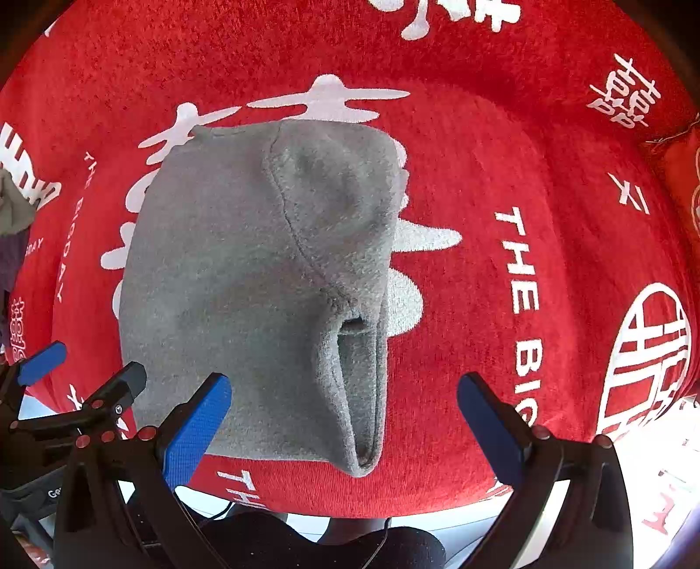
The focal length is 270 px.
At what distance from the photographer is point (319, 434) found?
0.482 feet

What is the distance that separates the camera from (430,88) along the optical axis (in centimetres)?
22.8

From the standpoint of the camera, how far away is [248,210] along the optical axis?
17.2 cm

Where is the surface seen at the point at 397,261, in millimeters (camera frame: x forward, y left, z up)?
(199, -40, 26)

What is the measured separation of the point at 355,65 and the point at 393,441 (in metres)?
0.366

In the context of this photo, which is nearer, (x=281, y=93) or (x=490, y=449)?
(x=490, y=449)

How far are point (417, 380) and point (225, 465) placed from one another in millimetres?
172

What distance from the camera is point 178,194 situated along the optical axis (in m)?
0.185

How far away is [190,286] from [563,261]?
329mm

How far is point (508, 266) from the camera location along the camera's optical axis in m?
0.198

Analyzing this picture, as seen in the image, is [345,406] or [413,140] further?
[413,140]

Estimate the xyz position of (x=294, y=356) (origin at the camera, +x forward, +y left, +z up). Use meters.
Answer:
(0.148, 0.028, -0.034)

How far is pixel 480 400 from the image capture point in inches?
3.33

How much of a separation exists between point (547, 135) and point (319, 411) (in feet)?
1.265

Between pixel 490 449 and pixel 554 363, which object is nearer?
pixel 490 449

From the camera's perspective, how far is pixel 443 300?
0.194 m

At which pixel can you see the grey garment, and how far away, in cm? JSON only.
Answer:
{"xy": [245, 279], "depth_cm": 16.3}

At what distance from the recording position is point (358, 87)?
233mm
